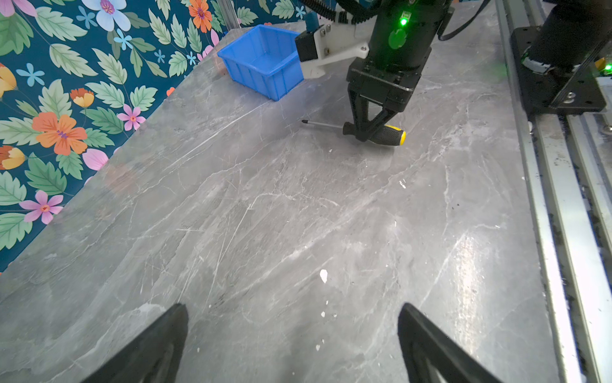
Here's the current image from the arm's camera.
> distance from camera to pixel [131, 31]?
492 millimeters
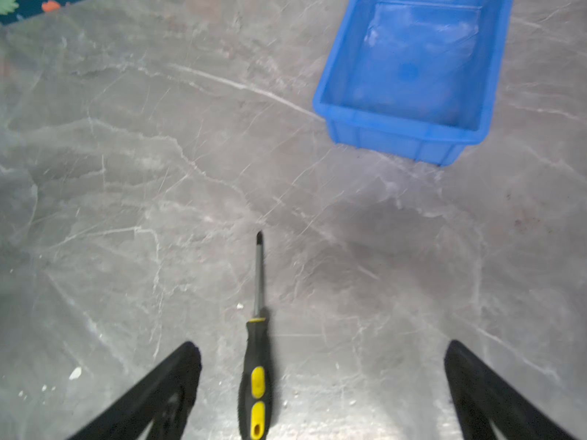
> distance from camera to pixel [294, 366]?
209 millimeters
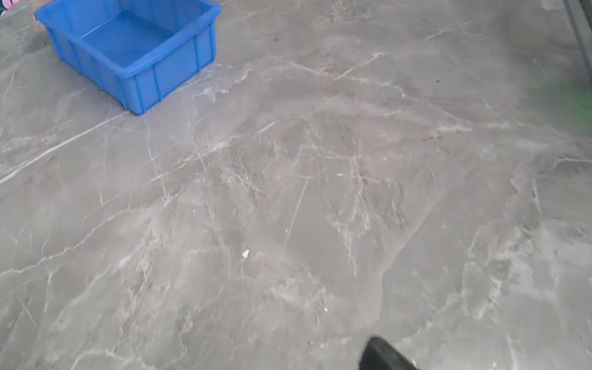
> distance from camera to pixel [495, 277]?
303 millimeters
